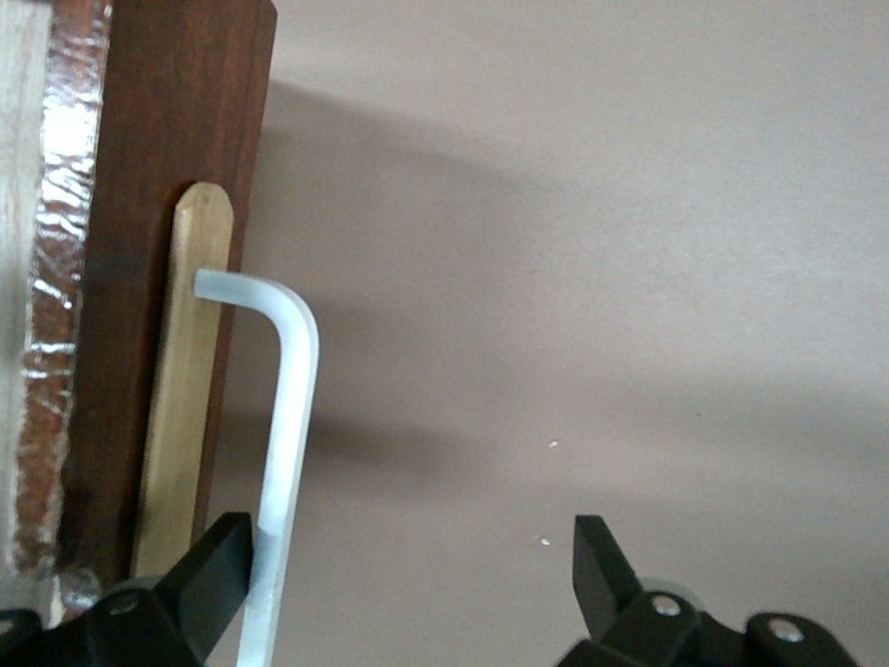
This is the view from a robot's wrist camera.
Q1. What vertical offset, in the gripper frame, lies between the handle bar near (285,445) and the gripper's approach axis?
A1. 0.037 meters up

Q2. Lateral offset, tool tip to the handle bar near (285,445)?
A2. 0.032 meters left

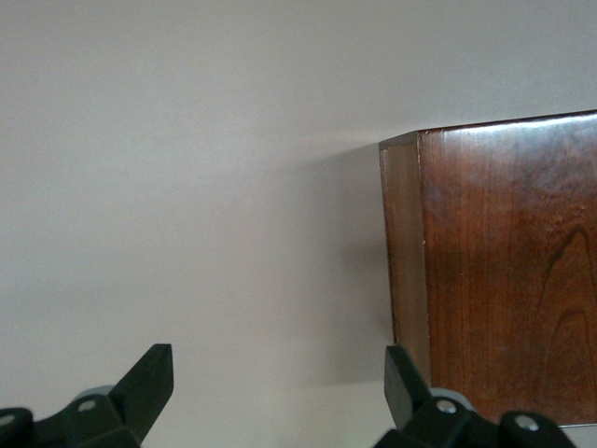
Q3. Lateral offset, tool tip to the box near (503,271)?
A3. 0.223 meters right

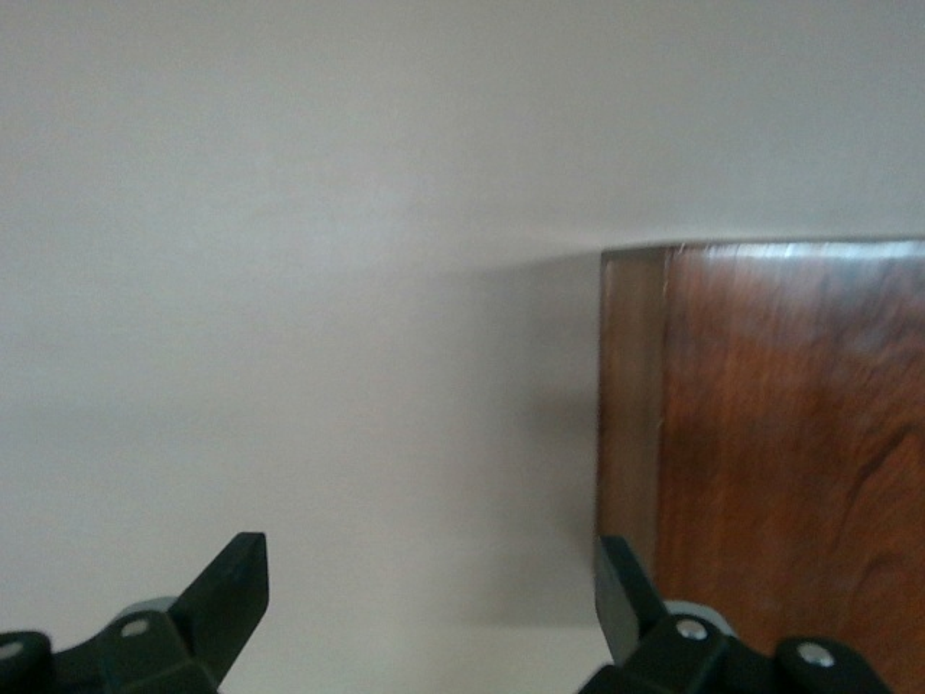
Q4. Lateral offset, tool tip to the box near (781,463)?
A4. 0.214 meters right

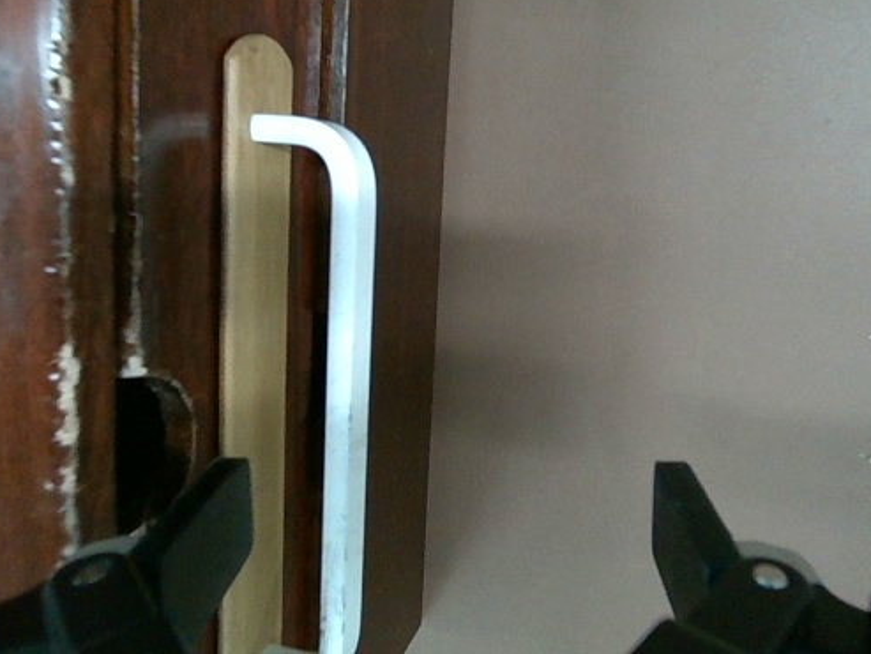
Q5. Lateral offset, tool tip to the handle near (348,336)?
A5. 0.028 meters left

